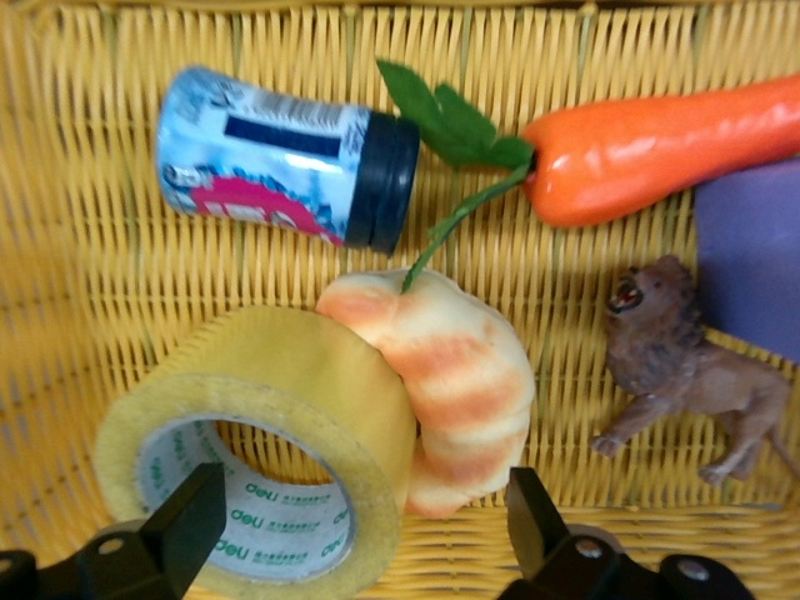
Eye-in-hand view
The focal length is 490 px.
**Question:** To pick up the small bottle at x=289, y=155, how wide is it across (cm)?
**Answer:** It measures about 4 centimeters.

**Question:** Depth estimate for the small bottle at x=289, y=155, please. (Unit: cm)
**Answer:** I'd say 15 centimeters.

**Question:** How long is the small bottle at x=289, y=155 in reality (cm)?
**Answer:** Estimated 8 centimeters.

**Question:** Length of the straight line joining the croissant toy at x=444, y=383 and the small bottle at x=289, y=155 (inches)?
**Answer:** Best guess: 4 inches.

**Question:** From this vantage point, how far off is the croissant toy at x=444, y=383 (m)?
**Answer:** Somewhere near 0.18 meters.

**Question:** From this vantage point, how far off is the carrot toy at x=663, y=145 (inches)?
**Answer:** It's roughly 6 inches from the lens.

